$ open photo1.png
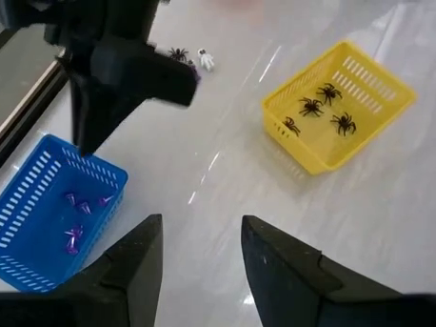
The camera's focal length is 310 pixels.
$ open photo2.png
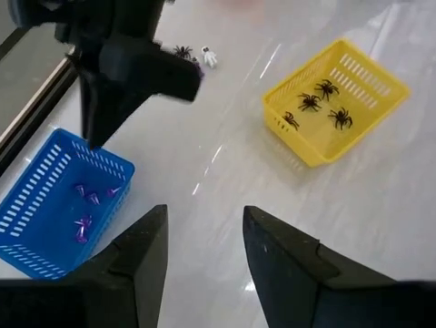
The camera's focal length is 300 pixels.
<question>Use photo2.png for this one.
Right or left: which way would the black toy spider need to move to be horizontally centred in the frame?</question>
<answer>left</answer>
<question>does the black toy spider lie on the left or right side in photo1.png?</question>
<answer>right</answer>
